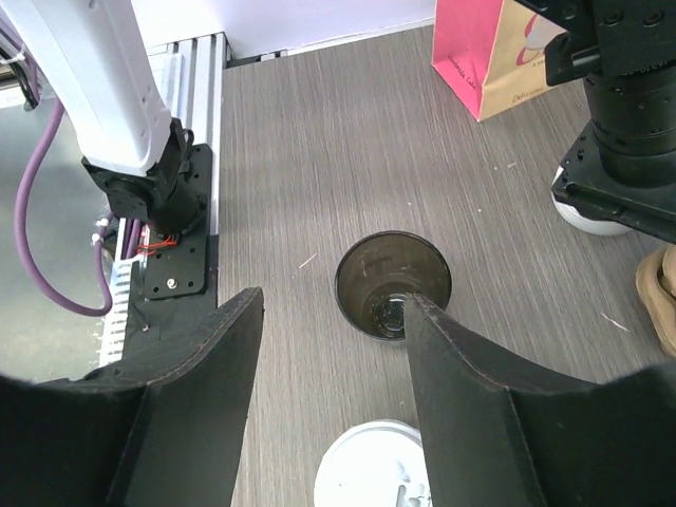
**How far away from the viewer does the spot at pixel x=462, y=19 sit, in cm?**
42.0 cm from the camera.

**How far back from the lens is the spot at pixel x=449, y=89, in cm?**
It's about 50.3 cm away.

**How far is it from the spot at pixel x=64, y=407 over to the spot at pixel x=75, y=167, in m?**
Roughly 0.617 m in a straight line.

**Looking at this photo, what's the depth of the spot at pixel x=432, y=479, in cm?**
The depth is 10.7 cm.

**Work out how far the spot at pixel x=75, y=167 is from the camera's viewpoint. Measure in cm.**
I'd estimate 55.2 cm.

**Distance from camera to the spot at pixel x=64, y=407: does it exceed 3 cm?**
Yes

